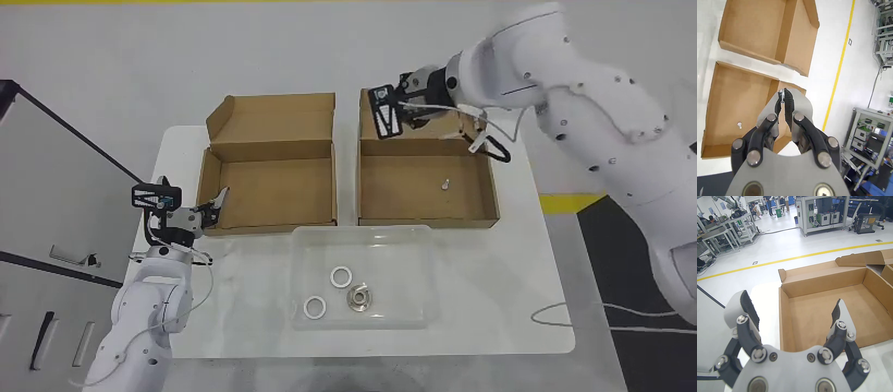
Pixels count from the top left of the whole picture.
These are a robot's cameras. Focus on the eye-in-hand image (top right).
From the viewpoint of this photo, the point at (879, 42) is 2.90 m away.
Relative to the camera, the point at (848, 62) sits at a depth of 2.11 m.
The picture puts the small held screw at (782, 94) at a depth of 0.13 m.
